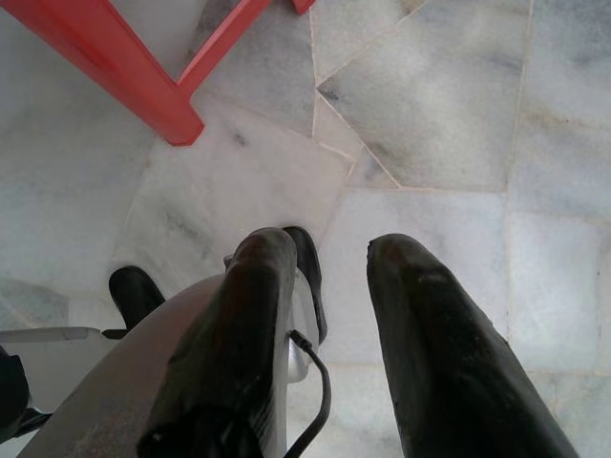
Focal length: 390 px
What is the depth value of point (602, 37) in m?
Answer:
About 0.611 m
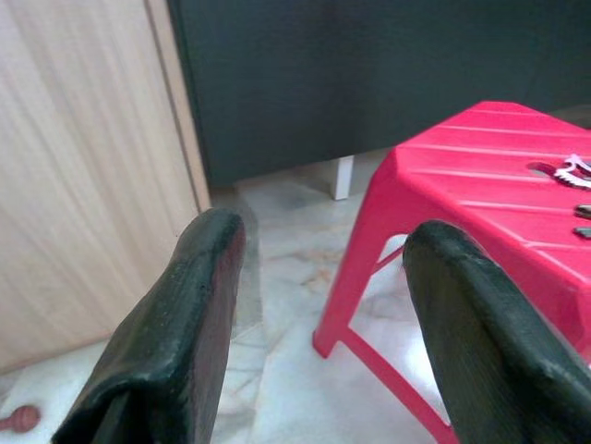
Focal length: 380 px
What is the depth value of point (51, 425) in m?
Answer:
About 0.627 m
